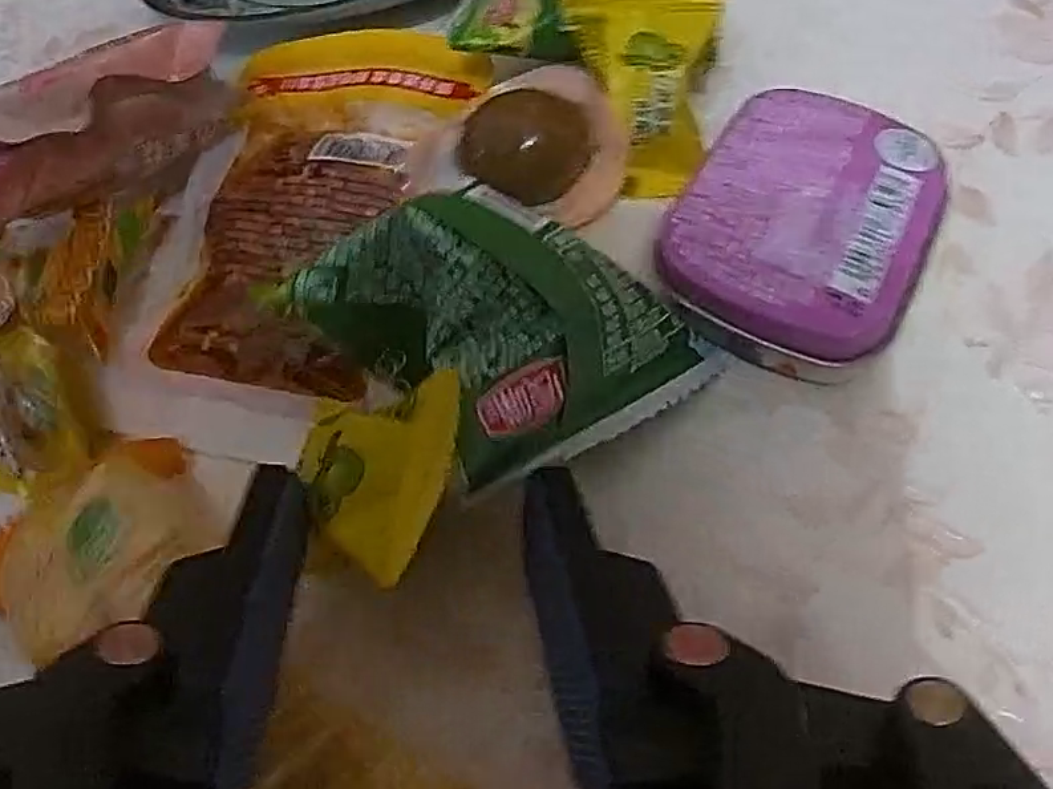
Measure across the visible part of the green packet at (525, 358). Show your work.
Real span ≈ 5.0 cm
Endpoints: (378, 218), (609, 438)
Span in pixels = √((609 − 378)² + (438 − 218)²) = 319 px
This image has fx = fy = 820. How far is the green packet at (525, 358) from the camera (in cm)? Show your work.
Distance = focal length × real span ÷ span in pixels = 820 × 5.0 ÷ 319 = 12.9 cm
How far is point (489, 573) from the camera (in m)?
0.128
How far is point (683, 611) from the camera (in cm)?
11.4
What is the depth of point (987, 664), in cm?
9.2
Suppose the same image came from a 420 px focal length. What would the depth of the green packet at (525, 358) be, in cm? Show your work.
Distance = focal length × real span ÷ span in pixels = 420 × 5.0 ÷ 319 = 6.6 cm
